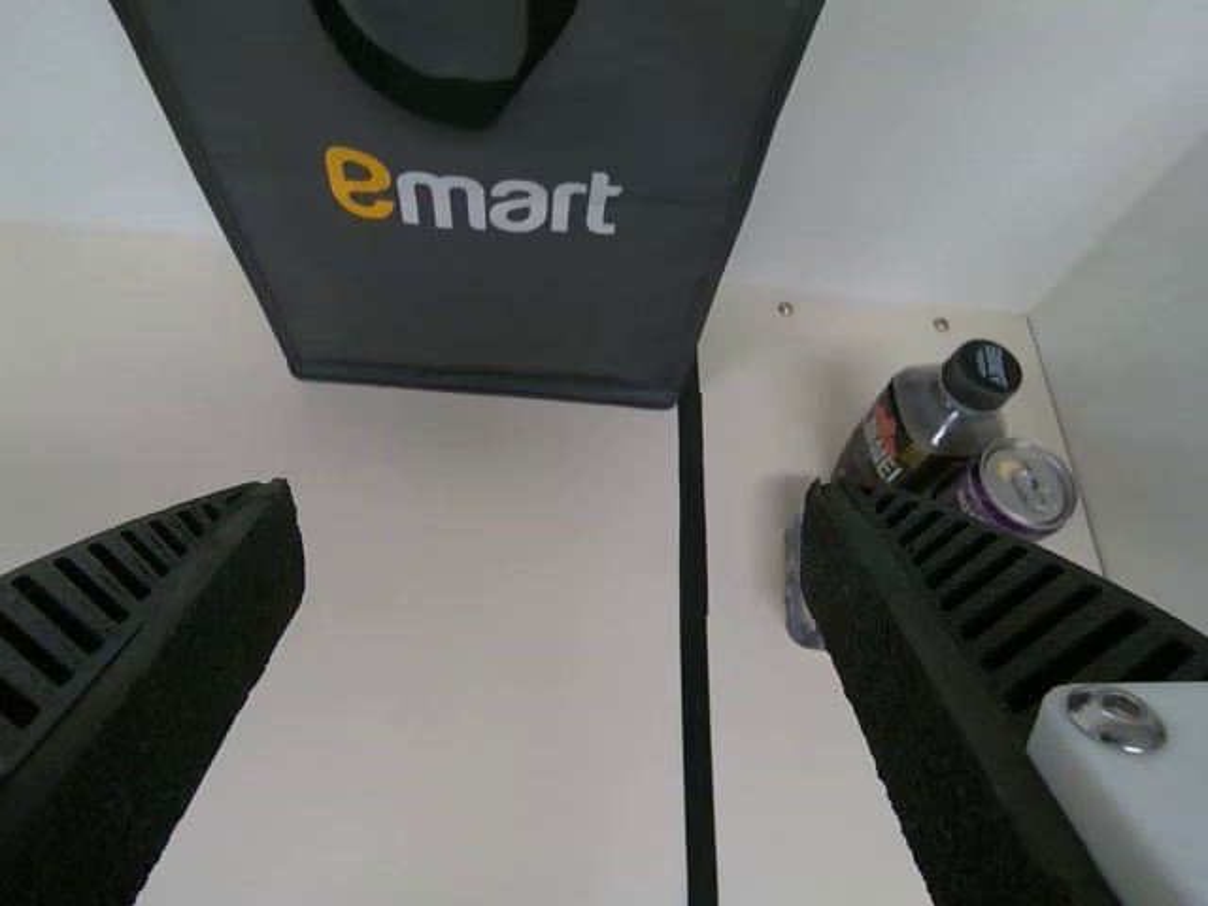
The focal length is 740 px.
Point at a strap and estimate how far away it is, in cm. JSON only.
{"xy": [455, 102], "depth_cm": 32.6}
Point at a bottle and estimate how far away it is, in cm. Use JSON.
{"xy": [937, 416], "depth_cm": 43.4}
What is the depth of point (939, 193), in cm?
54.9
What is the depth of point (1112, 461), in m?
0.551
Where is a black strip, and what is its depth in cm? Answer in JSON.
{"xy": [693, 567], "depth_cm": 51.2}
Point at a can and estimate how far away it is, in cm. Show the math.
Location: (1016, 486)
Opposite edges: (969, 466), (1074, 509)
Size in the image = sqrt((1074 - 969)^2 + (509 - 466)^2) = 113 px
Physical size: about 5.7 cm
Depth = focal length * physical size / size in the image = 740 * 5.7 / 113 = 37.3 cm
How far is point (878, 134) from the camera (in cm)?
50.7
